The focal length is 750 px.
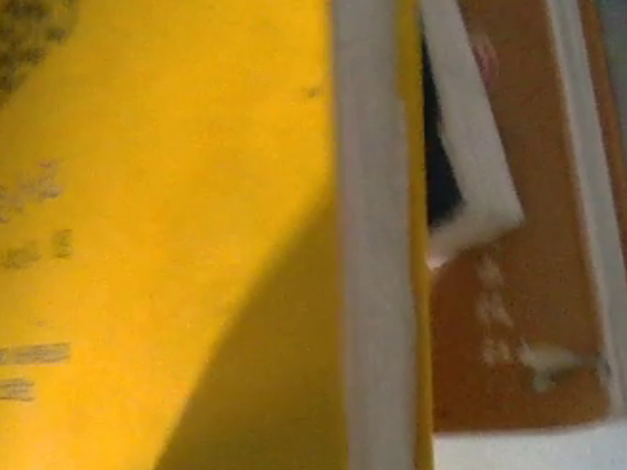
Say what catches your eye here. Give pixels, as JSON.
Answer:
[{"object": "brown book", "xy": [522, 184]}, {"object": "yellow book", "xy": [100, 146]}]

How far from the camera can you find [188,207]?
0.07 meters

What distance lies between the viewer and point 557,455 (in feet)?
0.37

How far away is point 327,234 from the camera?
64 millimetres

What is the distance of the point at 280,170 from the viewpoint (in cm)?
6.8

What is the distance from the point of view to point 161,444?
7.4 centimetres

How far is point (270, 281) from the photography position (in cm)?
6.7

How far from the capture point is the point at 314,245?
0.07m

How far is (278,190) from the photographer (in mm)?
68
